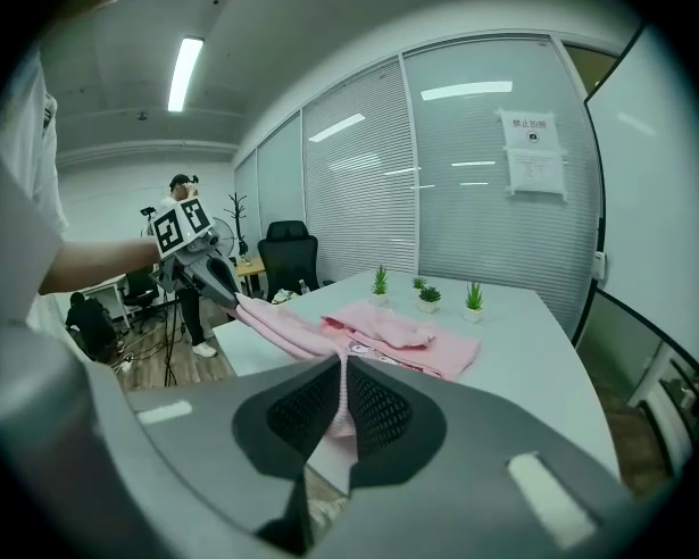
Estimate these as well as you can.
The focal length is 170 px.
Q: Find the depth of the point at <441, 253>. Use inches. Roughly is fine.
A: 38 inches or so.
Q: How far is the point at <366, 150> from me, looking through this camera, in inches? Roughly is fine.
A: It's roughly 42 inches from the lens.
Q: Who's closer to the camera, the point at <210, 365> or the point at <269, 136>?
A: The point at <210, 365> is closest.
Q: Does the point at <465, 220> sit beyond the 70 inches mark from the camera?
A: Nope
